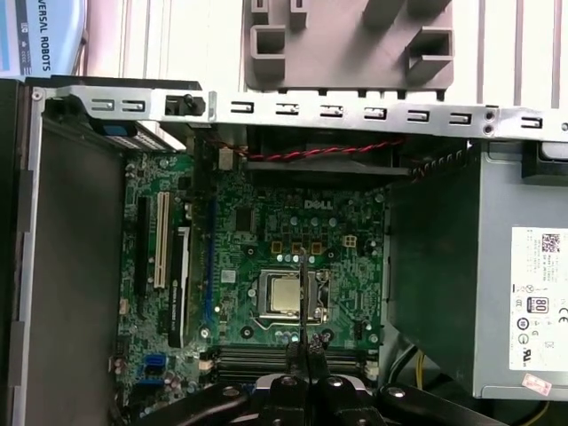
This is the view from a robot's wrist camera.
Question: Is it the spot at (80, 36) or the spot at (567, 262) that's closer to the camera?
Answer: spot at (567, 262)

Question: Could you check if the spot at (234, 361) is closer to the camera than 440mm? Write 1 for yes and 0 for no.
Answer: 1

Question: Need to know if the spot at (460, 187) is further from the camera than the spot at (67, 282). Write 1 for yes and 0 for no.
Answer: 0

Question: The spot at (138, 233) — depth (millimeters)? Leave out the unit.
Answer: 320

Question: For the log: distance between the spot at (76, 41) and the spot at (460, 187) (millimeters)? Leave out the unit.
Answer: 339

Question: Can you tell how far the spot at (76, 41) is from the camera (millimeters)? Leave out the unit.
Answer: 311

